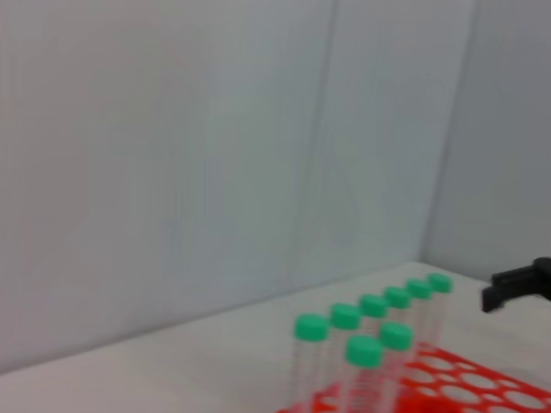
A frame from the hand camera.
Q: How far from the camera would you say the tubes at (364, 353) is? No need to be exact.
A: 32 centimetres.
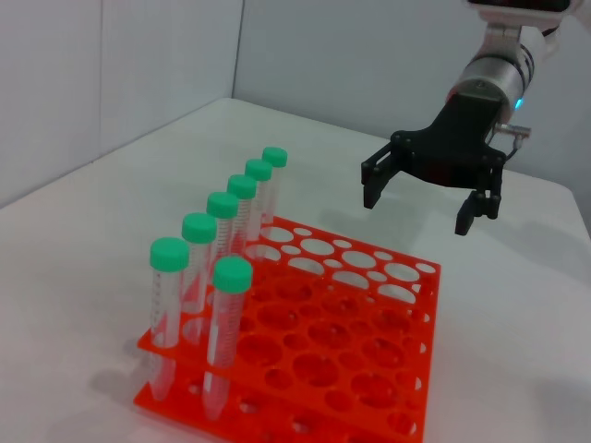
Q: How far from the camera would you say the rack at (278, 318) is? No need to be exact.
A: 39 centimetres.
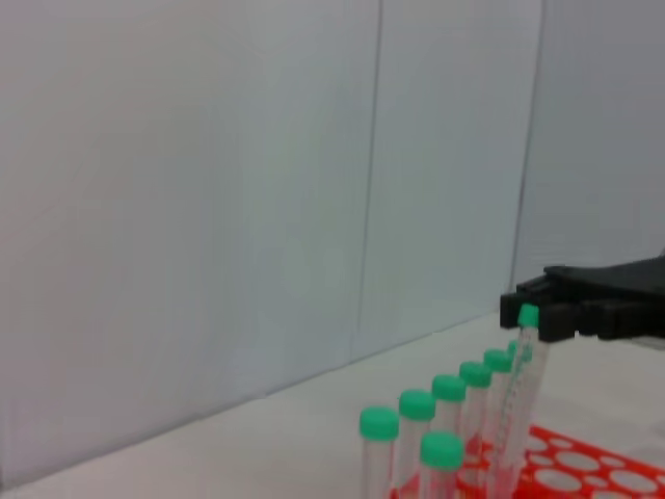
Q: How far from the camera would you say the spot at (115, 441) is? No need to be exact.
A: 50 centimetres.
